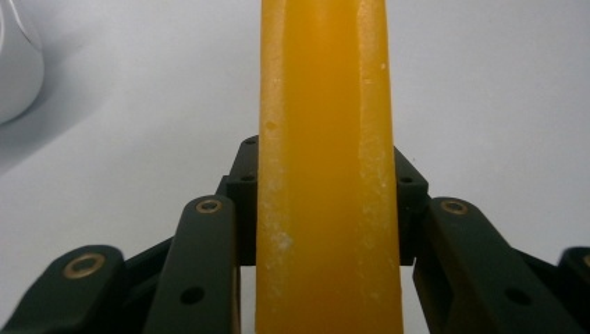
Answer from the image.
> Can you measure the dish at pixel [17, 63] to the orange bar at pixel [327, 173] (inches)? A rough figure will do.
7 inches
> Tell me the distance from the camera to the dish at pixel [17, 63]. (in inches) A rough figure will do.
6 inches
> From pixel [375, 121], how far is pixel [430, 88] (inches)? A rough figure will do.
7 inches
